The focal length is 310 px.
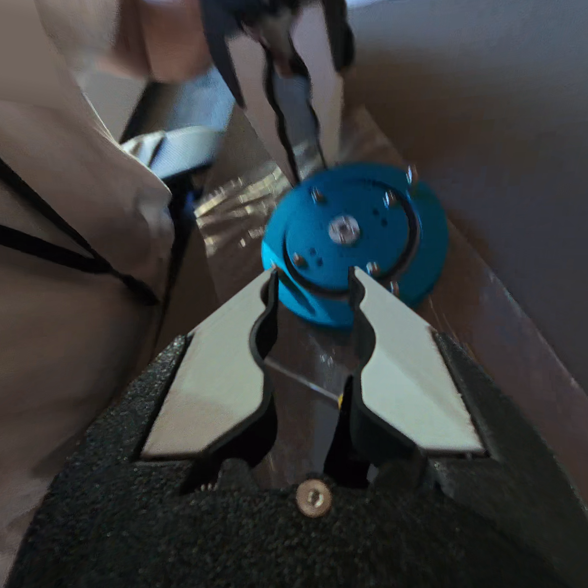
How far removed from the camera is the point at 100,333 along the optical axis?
314mm

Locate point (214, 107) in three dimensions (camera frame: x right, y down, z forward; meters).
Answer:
(-0.401, -0.968, 1.658)

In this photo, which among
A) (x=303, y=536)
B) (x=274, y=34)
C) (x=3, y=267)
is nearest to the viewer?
(x=303, y=536)

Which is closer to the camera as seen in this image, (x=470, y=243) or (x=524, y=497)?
(x=524, y=497)

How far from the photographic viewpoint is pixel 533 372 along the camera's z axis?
159mm

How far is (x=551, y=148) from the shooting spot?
0.204m

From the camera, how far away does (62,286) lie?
282mm

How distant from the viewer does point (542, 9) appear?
0.254m

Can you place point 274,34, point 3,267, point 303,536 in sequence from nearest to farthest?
point 303,536 → point 274,34 → point 3,267

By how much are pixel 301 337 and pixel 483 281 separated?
0.123 meters

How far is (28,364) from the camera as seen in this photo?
0.256 metres

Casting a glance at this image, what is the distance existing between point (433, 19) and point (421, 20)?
11 mm

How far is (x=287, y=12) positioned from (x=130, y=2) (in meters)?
0.234

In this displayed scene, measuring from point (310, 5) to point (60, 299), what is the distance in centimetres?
29.2

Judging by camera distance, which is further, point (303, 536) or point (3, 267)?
point (3, 267)

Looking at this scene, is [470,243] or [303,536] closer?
[303,536]

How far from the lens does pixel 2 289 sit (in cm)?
24.4

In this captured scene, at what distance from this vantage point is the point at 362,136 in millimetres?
263

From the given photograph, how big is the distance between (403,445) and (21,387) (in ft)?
0.990

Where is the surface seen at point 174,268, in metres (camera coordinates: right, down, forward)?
(-0.157, -0.034, 0.427)

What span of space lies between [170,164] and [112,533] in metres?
0.559

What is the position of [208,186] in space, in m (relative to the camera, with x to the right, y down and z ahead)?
(-0.079, -0.101, 0.300)

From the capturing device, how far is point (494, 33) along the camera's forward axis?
260 millimetres
